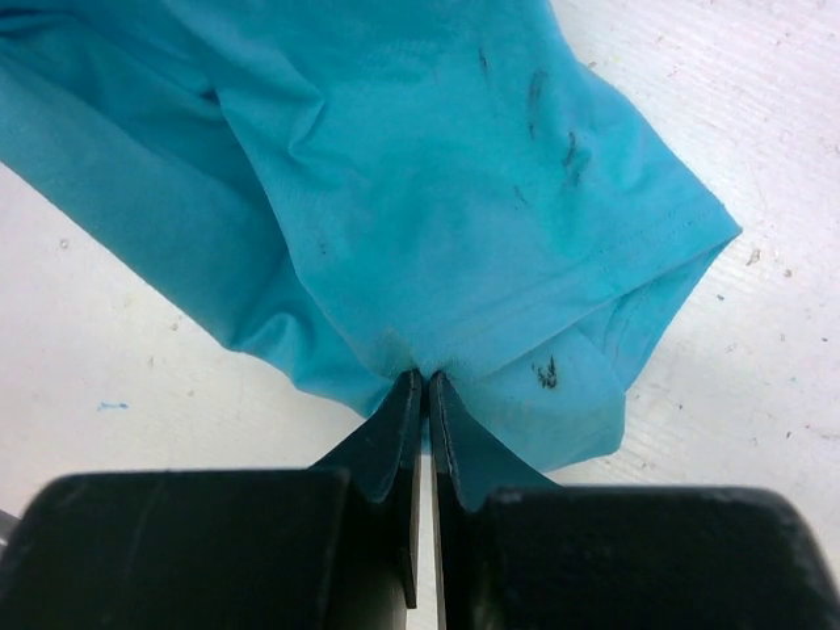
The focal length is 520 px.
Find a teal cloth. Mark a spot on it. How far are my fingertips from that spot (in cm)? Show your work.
Where the fingertips would meet: at (425, 385), depth ≈ 14.9 cm
Teal cloth: at (374, 189), depth ≈ 19.3 cm
Forward = object depth − fingertip depth = 19.3 − 14.9 = 4.4 cm
Right of the fingertips ≈ -2.0 cm
Down from the fingertips ≈ -6.8 cm
Distance = √(forward² + right² + down²) = √(4.4² + (-2.0)² + (-6.8)²) = 8.3 cm
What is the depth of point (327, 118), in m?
0.194
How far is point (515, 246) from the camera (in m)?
0.192
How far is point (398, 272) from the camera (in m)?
0.185
